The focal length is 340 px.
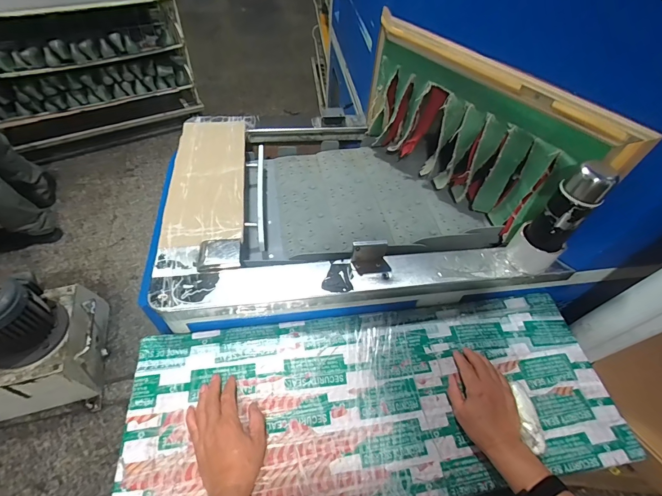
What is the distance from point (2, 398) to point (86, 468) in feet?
1.25

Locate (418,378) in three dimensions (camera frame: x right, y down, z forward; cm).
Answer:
(16.0, 23.7, 61.9)

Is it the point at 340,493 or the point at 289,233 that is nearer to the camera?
the point at 340,493

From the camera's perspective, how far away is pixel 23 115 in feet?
5.54

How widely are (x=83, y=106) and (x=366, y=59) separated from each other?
162.6cm

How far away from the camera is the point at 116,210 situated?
1.71m

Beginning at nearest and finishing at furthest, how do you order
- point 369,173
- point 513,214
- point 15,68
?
1. point 513,214
2. point 369,173
3. point 15,68

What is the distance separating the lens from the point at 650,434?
0.73 meters

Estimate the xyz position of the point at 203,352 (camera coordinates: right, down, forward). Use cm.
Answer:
(-22.9, 18.8, 62.3)

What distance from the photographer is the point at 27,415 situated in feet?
3.81

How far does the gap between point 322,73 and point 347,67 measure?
48.34 inches

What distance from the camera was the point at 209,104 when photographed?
7.211 ft

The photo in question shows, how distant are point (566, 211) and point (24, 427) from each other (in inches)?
64.56

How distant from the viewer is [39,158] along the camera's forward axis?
1.86 metres

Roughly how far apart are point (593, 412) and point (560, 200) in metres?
0.38

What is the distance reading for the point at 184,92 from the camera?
2.10 m

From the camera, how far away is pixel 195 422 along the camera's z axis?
0.54 m

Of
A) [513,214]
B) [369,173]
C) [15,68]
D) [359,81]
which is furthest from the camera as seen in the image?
[15,68]

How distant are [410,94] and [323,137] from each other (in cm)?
29.2

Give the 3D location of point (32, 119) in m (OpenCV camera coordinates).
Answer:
(-1.460, -0.629, 1.724)

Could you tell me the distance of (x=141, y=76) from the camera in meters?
1.85

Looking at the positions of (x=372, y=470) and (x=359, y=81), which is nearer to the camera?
(x=372, y=470)

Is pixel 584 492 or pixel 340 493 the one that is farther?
pixel 584 492
